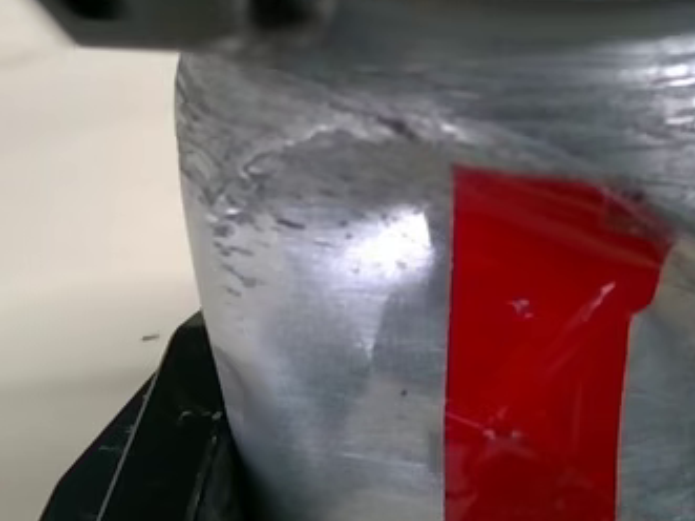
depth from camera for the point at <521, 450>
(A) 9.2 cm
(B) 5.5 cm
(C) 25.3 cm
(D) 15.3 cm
B

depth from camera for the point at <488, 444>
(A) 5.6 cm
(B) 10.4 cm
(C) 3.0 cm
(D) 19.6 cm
A

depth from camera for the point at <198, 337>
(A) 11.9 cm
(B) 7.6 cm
B

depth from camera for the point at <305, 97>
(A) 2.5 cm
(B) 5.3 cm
B

